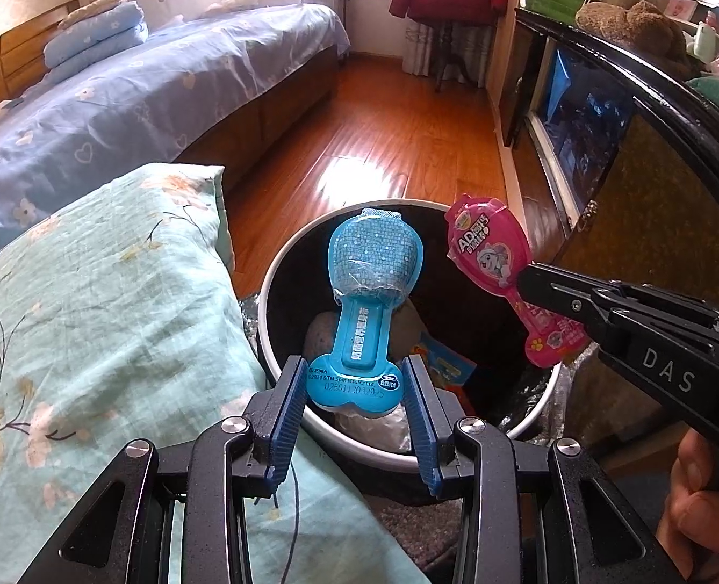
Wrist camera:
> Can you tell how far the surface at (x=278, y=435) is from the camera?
7.9 cm
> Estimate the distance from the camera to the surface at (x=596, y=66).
42.6 cm
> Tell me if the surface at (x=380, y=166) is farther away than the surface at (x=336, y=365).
yes
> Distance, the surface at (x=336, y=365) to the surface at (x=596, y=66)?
75.6 cm
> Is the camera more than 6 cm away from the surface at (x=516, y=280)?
yes
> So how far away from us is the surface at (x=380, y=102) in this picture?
149.8 cm
